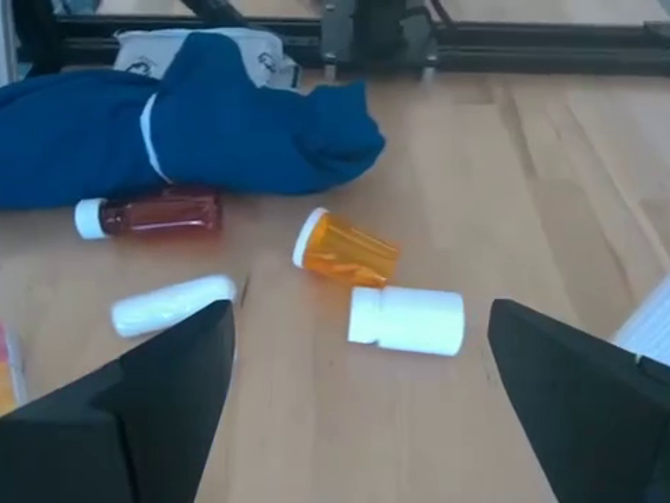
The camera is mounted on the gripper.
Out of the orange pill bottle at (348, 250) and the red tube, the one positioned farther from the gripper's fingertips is the red tube.
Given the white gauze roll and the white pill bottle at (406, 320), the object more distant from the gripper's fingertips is the white gauze roll.
